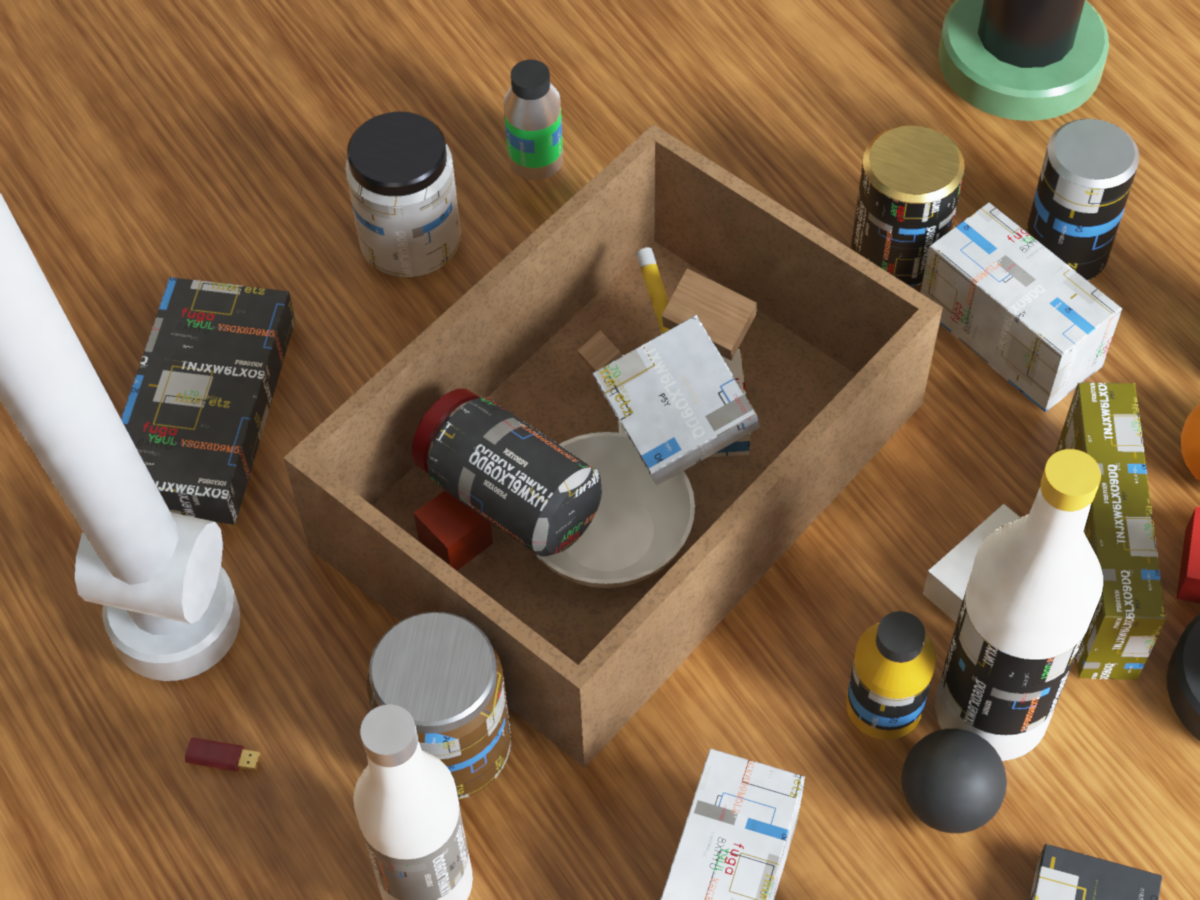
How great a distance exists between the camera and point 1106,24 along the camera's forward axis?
1686 millimetres

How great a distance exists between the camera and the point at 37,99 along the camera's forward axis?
166.1 centimetres

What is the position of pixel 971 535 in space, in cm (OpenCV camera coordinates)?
(25.6, 5.9, 138.5)

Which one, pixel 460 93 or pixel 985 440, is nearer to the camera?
pixel 985 440

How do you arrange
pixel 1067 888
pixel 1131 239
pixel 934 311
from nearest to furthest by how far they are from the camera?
pixel 1067 888 < pixel 934 311 < pixel 1131 239

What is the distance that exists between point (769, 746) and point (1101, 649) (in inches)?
8.98

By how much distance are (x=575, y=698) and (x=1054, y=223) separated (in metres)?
0.53

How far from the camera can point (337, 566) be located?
140.9cm

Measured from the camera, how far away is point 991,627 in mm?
1195

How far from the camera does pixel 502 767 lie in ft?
4.35

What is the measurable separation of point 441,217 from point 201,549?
1.134ft

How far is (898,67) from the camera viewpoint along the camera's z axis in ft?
5.46

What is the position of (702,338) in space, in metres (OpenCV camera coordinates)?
(0.071, -0.077, 1.382)

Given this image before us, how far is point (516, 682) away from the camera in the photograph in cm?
130.9

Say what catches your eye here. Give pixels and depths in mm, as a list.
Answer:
- bottle (409,813): 1145 mm

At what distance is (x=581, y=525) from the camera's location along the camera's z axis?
1.36 meters

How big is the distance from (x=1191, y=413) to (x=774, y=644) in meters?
0.34

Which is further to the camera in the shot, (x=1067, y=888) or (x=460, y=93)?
(x=460, y=93)
